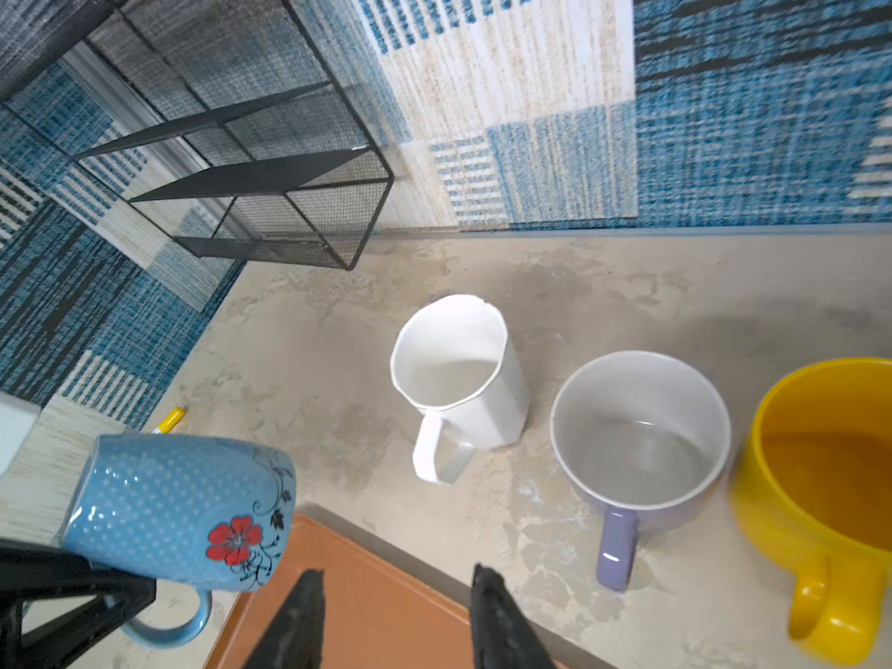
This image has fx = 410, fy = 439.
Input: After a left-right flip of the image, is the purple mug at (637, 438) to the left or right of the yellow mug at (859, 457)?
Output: right
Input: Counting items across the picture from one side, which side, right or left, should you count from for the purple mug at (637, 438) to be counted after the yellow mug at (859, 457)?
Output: right
